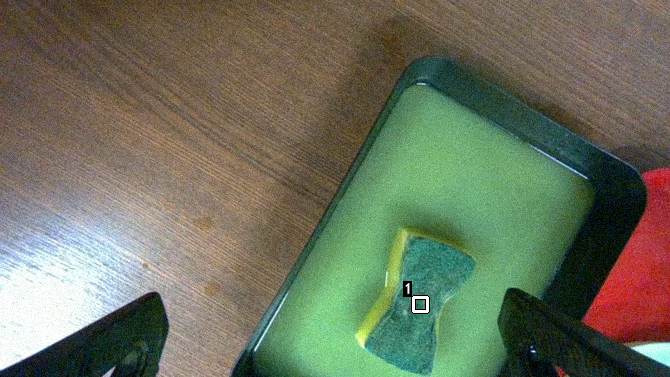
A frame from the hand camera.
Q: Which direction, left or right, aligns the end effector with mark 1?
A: Right
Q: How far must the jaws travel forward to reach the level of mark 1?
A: 4.2 in
